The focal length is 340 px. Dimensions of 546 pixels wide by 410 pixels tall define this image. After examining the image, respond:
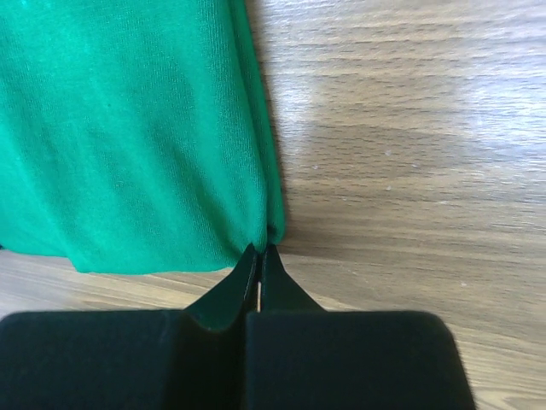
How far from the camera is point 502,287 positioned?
0.416 ft

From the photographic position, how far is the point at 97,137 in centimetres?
14.3

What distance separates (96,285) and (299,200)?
0.575 ft

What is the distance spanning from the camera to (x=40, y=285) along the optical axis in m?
0.262

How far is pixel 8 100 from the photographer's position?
14.3 cm

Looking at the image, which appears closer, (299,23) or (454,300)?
(299,23)

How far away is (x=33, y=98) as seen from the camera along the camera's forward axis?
5.59 inches

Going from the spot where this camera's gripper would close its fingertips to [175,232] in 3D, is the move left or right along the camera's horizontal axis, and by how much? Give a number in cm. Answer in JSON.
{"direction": "left", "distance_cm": 4.0}

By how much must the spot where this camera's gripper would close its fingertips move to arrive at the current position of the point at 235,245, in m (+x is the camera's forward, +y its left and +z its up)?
(0.004, 0.012, 0.002)

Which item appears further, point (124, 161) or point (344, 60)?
point (124, 161)

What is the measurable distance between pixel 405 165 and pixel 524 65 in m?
0.040

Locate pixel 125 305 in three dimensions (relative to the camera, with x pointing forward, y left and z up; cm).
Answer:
(23.4, 10.5, -6.9)

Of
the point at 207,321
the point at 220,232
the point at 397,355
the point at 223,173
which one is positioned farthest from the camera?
the point at 220,232

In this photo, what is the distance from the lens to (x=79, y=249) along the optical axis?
0.190 metres

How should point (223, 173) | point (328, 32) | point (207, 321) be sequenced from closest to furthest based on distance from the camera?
1. point (207, 321)
2. point (328, 32)
3. point (223, 173)

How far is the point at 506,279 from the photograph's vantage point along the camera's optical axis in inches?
4.90

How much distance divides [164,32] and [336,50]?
0.176ft

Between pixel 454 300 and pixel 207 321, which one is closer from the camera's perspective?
pixel 207 321

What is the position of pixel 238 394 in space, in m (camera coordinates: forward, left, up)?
(0.067, 0.007, -0.038)

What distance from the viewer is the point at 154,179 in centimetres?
14.2

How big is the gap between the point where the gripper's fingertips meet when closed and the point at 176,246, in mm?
44

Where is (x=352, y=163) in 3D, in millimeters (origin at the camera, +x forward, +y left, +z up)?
(116, -27, 15)

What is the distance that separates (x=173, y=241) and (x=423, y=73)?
0.124m

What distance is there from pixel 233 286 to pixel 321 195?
0.170ft

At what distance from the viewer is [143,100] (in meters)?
0.122

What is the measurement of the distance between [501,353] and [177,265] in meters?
0.157

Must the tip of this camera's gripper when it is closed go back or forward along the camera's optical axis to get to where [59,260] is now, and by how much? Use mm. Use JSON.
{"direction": "forward", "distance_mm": 77}
